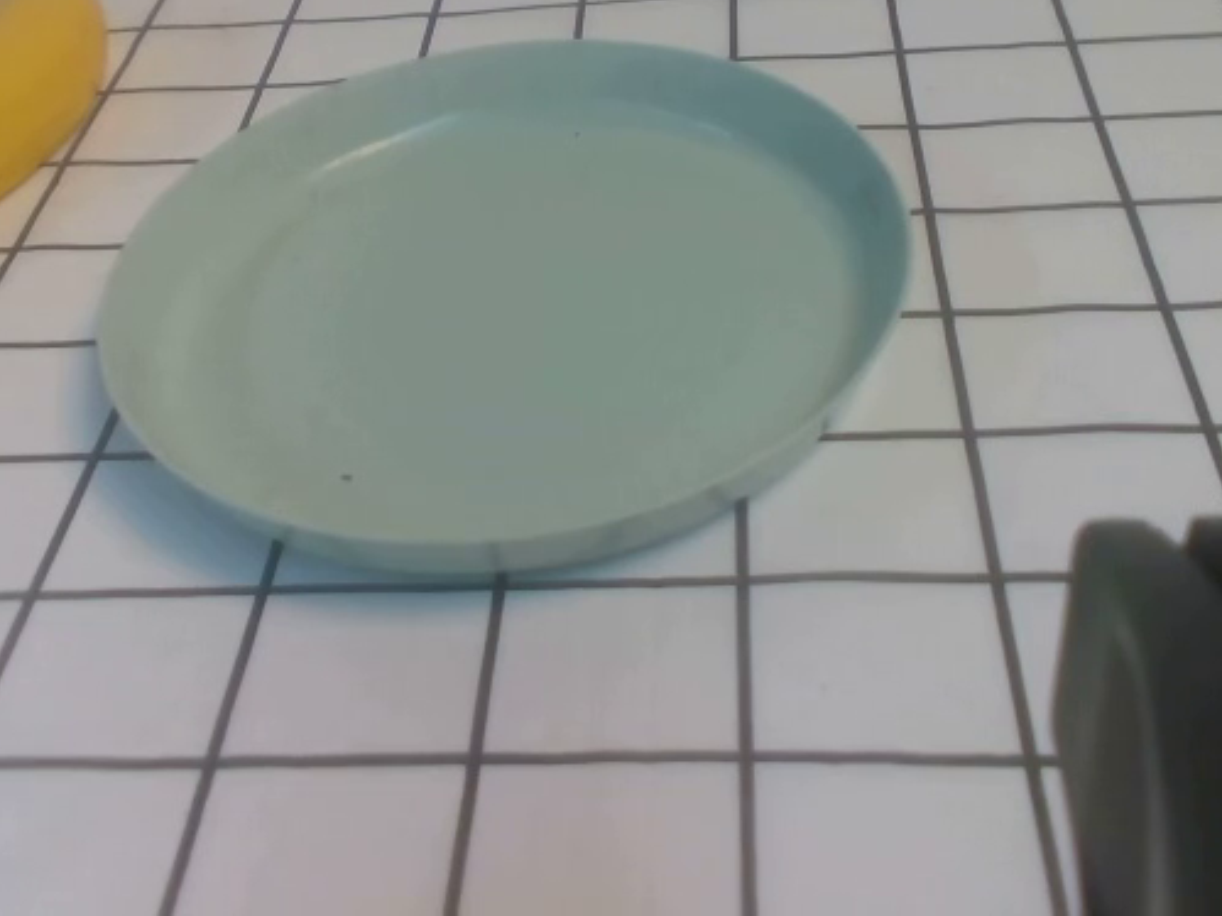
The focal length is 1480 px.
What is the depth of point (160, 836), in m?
0.268
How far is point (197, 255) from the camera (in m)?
0.378
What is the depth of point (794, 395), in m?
0.331
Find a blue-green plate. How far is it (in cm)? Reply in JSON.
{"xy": [806, 439], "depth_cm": 31.0}
